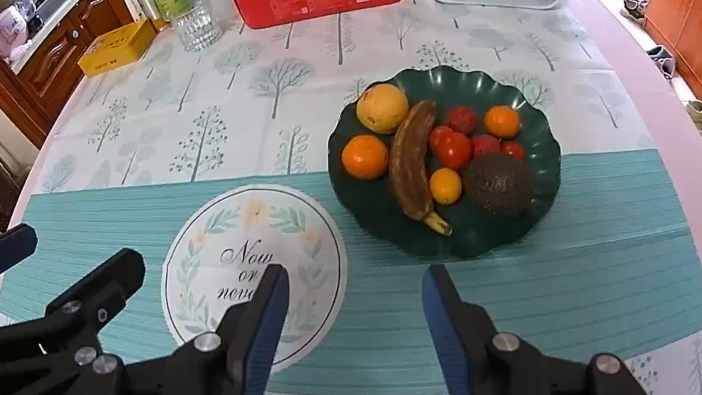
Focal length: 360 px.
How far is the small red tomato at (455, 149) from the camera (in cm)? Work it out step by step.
Real span ≈ 3.5 cm
Endpoints: (447, 167), (463, 134)
Span in pixels = sqrt((463 - 447)^2 + (167 - 134)^2) = 37 px
Depth = focal length * real span / span in pixels = 360 * 3.5 / 37 = 34.1 cm
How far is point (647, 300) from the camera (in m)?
0.25
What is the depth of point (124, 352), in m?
0.30
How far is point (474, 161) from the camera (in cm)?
31.5
